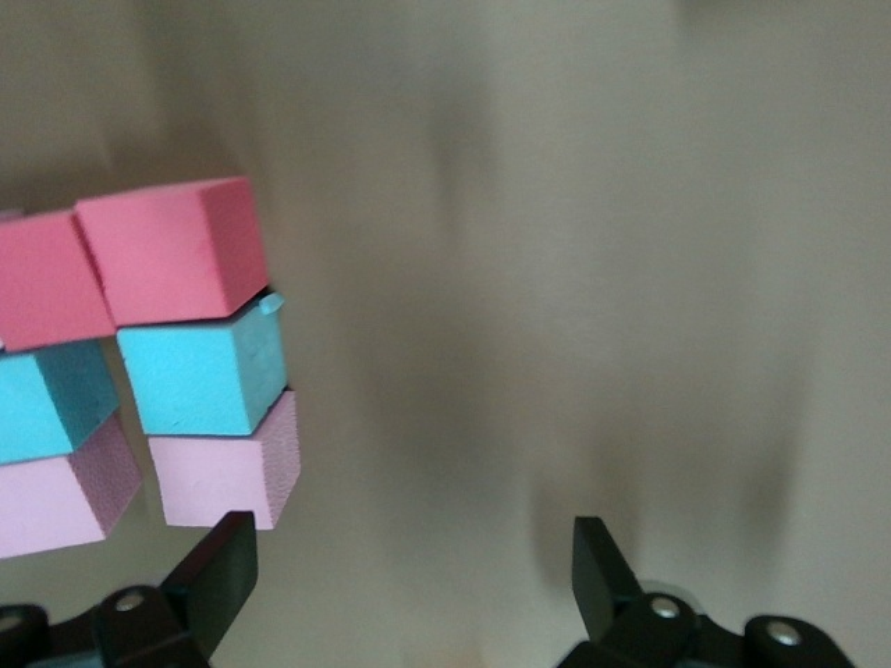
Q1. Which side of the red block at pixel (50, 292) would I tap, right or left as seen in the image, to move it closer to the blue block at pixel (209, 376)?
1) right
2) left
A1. 2

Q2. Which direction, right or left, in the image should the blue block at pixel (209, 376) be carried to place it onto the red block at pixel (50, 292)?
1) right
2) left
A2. 2

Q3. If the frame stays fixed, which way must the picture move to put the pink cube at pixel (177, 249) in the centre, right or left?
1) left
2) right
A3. 2

